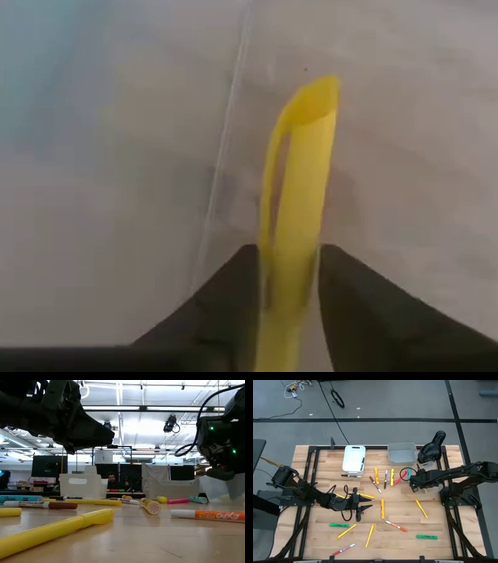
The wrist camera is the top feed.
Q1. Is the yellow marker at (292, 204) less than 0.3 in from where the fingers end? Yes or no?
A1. No.

